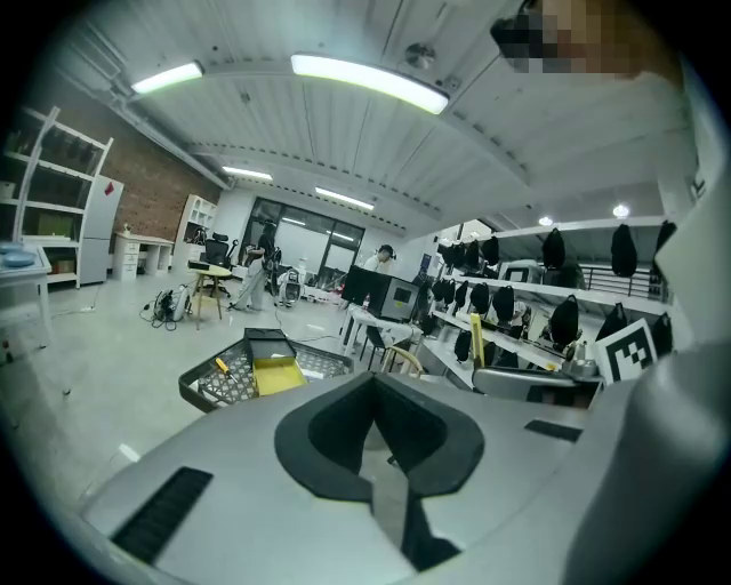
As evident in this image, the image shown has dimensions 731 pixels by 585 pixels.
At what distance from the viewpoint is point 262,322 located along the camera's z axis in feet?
7.738

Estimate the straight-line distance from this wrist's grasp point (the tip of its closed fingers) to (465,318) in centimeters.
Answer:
160.0

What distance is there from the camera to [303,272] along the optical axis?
421.4 cm

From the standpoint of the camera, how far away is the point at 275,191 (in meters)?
4.141

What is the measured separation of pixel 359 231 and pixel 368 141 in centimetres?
301.6

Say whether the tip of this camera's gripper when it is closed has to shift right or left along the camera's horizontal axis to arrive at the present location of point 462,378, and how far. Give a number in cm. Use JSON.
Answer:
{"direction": "right", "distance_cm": 69.7}

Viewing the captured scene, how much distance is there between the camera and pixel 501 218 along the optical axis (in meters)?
5.371

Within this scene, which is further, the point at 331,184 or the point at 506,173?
the point at 331,184

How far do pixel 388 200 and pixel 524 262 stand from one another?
8.426 feet

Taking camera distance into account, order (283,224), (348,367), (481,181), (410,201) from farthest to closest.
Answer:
(283,224) > (410,201) > (481,181) > (348,367)

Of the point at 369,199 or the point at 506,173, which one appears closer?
the point at 506,173

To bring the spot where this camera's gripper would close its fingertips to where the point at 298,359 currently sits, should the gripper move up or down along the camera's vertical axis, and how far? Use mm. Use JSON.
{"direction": "down", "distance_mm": 313}

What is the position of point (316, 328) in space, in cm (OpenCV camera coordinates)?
(-89.3, 67.8, 287.4)

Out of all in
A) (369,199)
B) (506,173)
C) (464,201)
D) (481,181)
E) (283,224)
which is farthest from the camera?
(283,224)

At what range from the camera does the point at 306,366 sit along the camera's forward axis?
796 millimetres

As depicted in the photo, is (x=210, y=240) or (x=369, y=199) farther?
(x=369, y=199)

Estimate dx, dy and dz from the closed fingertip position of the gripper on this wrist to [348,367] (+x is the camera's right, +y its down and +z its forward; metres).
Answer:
(-0.118, 0.386, 0.806)

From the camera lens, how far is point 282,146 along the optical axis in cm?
223.2

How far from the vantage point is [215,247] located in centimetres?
260.5

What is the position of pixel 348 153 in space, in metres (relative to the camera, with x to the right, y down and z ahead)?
(-0.299, -2.071, 2.222)

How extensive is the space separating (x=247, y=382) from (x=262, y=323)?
2124 mm

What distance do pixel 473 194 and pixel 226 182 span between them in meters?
5.732

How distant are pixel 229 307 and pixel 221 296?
2.038 feet

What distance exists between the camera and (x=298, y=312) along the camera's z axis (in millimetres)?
3340

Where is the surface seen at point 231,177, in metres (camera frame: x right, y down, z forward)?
(-3.803, -3.102, 3.522)

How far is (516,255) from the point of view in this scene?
137.5 cm

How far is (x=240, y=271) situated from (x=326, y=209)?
115.23 inches
